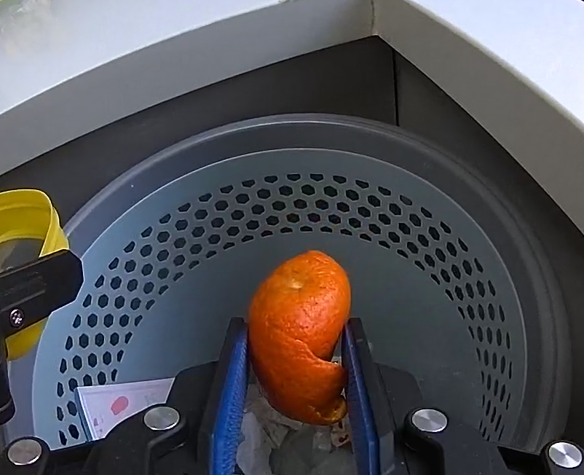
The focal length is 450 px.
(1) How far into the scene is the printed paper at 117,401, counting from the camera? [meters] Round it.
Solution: 0.25 meters
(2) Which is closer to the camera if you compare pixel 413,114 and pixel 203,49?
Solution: Pixel 203,49
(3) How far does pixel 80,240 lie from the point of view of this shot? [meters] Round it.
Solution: 0.24 meters
